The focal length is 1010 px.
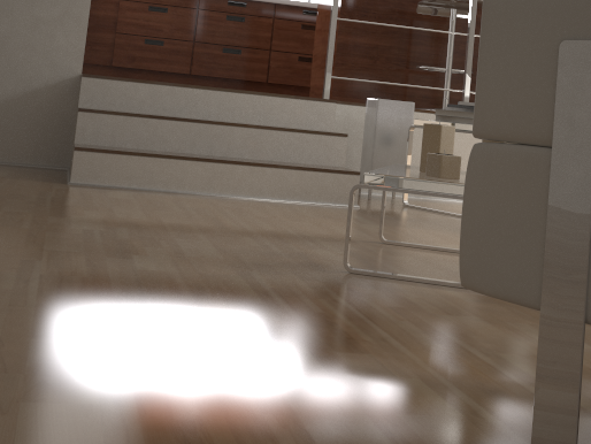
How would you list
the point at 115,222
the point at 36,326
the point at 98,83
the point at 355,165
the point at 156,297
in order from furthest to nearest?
the point at 355,165, the point at 98,83, the point at 115,222, the point at 156,297, the point at 36,326

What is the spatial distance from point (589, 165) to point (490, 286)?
21 cm

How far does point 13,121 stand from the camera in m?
4.76

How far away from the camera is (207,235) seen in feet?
9.94

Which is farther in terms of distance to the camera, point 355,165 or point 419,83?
point 419,83

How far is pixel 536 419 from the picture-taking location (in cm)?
122

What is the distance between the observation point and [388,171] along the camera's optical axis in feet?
8.85

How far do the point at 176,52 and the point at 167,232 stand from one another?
5.02 meters

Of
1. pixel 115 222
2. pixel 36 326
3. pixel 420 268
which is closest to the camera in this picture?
pixel 36 326

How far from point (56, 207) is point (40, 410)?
2.09 metres

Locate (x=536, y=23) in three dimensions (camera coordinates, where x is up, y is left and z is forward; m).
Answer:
(0.24, -0.30, 1.21)

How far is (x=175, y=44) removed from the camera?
7794 millimetres

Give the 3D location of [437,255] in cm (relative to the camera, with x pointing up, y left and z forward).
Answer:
(-10, -42, 309)

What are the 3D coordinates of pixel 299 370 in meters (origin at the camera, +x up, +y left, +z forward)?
(-0.22, -0.01, 1.61)

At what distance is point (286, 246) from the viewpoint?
2.96 m

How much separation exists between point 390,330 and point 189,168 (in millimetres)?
2371

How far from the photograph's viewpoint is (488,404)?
1.53 m

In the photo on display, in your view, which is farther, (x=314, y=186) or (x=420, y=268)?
(x=314, y=186)

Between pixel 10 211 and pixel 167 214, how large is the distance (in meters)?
0.54

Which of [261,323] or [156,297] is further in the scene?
[156,297]

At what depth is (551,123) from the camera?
1.20m

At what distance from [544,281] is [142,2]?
6.88 meters

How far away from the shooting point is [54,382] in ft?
4.67
